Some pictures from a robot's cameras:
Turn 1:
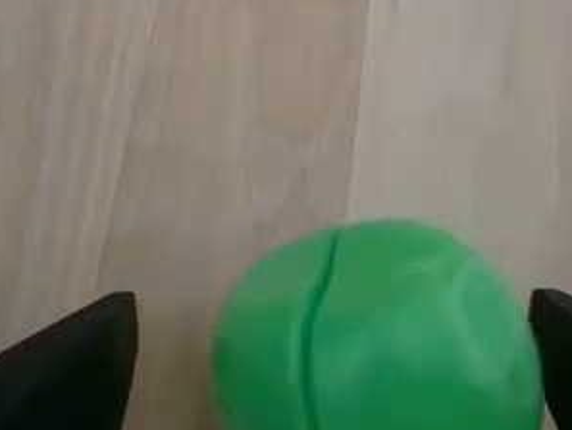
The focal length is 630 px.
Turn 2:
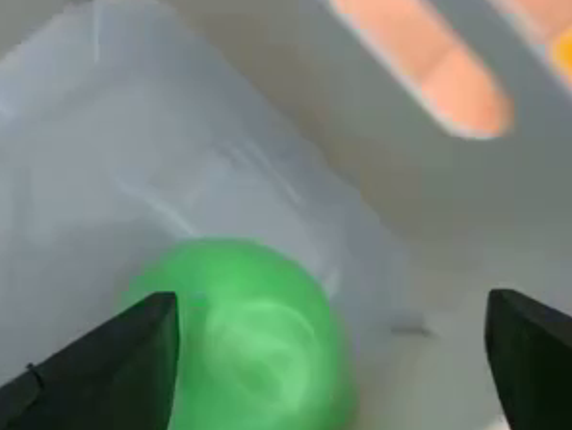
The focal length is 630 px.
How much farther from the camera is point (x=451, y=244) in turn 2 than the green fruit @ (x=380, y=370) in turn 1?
2.9 inches

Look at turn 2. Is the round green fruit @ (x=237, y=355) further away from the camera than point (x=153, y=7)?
No

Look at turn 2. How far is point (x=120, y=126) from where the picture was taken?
6.4 inches

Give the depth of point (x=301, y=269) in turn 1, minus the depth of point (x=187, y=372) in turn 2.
-1.1 inches

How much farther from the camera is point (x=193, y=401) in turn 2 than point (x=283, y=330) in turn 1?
1.4 inches

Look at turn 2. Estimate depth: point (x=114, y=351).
3.1 inches

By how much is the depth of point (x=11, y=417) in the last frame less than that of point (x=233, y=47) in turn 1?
3.0 inches

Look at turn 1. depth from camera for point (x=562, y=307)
3.8 inches

